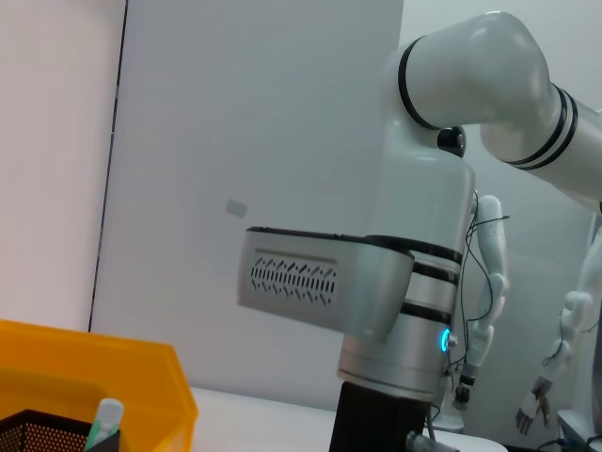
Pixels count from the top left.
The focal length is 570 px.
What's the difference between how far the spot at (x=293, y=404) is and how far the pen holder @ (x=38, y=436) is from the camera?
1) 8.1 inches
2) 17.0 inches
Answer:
2
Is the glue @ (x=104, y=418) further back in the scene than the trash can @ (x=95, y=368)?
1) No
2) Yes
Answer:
1
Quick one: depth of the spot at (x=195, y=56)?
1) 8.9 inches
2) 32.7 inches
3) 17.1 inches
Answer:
2
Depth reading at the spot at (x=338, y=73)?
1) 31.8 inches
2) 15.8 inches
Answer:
1
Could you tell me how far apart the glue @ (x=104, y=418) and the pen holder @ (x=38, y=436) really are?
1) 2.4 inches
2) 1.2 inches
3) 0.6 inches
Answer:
1
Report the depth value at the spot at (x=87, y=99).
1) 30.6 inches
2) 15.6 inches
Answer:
1
